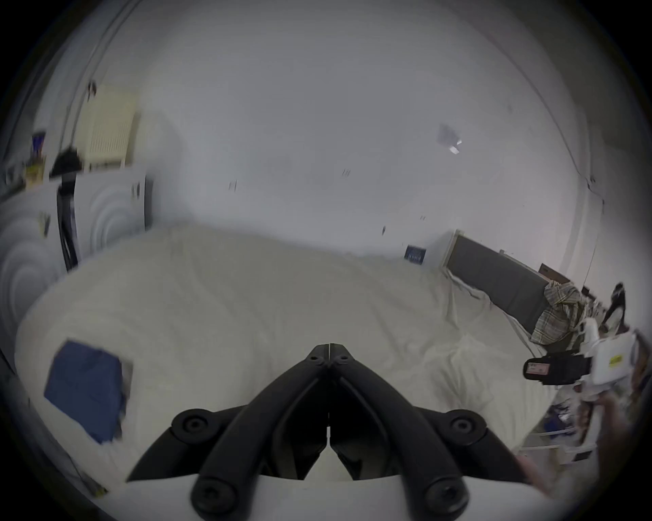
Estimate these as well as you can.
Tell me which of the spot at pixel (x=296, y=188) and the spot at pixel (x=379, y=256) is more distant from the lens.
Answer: the spot at pixel (x=379, y=256)
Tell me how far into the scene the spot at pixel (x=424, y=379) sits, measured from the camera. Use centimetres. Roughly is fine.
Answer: ~38 cm
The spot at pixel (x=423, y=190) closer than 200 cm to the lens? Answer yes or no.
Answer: yes
